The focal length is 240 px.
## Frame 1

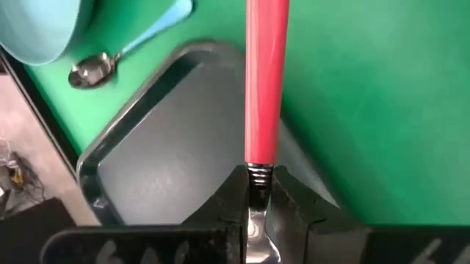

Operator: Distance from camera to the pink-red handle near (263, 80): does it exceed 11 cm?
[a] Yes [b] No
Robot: b
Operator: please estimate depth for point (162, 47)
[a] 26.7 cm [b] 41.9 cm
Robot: a
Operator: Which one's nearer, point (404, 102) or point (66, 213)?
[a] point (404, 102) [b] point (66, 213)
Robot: a
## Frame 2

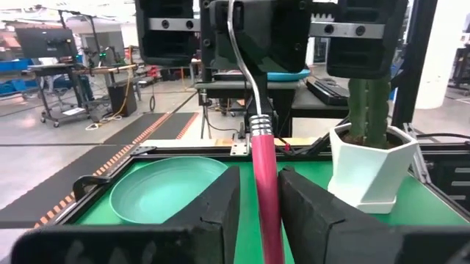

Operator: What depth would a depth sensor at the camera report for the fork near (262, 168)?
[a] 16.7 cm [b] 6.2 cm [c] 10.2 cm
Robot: c
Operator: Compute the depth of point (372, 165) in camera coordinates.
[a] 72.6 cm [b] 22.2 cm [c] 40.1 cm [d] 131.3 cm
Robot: c
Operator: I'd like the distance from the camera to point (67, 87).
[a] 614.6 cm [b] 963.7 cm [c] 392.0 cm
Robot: c
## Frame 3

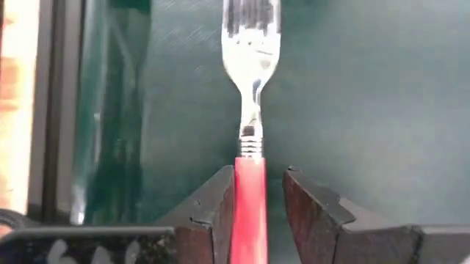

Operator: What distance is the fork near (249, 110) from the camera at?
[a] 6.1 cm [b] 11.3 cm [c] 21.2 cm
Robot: b
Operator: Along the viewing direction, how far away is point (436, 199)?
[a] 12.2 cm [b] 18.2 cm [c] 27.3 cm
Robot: a
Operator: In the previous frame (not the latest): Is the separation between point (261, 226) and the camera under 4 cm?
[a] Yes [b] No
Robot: b
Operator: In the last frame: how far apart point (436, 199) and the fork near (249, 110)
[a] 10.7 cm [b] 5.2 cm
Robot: a
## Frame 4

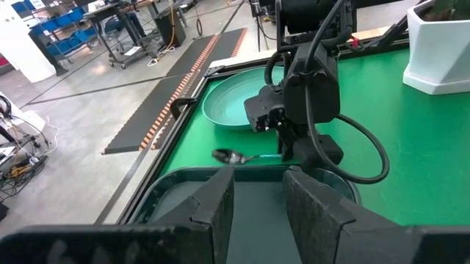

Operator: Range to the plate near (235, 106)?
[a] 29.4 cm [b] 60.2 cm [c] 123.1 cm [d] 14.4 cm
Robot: b
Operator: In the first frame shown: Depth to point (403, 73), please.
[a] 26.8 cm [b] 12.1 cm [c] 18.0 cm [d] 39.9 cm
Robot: c
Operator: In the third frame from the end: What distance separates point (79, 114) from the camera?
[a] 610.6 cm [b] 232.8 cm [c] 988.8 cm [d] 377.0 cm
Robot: d
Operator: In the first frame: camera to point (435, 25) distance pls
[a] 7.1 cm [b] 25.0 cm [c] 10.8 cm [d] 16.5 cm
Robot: d
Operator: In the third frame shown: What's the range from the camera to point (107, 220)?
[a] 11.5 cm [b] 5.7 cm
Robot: a
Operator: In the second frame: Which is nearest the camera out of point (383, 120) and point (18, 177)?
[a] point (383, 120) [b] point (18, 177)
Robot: a
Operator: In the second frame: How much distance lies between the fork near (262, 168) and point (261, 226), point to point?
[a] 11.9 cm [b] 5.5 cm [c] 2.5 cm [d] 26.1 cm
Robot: c
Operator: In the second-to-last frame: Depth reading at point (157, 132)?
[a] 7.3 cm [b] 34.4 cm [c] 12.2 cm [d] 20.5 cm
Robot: c
